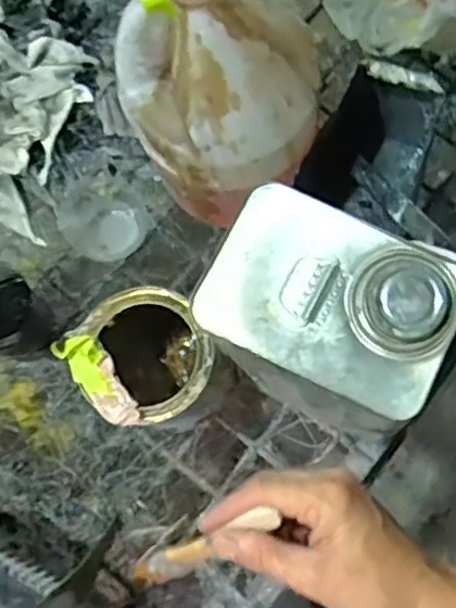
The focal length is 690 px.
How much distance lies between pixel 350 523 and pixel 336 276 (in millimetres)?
148

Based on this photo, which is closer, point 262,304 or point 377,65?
point 262,304

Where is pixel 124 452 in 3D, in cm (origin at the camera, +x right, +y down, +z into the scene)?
(-9.5, 13.9, 66.8)

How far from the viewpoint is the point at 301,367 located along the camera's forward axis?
41.6 cm

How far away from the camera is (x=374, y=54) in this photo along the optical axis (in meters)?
0.581

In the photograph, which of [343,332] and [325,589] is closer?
[325,589]

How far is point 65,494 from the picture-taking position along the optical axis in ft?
2.187

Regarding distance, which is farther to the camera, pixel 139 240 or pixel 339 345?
pixel 139 240

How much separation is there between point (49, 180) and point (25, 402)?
0.219 meters

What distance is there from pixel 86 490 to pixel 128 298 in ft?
0.712

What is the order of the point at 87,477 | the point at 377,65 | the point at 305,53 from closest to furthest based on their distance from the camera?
the point at 305,53 < the point at 377,65 < the point at 87,477

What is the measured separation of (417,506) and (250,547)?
3.467 ft

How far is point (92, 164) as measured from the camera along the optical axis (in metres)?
0.713

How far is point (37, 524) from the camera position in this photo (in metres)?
0.660

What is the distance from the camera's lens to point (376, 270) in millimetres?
419

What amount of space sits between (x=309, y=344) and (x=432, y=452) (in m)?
1.042

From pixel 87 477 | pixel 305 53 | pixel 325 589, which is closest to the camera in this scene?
pixel 325 589

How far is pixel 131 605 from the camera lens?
0.637 m

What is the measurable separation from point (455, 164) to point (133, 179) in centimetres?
33.3

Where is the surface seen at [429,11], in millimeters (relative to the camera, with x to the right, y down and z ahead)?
(168, -244, 552)

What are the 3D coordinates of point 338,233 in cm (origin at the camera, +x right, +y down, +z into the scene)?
(7.1, -4.5, 43.2)

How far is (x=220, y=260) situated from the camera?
43.4 centimetres

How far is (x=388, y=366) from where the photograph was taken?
407 mm
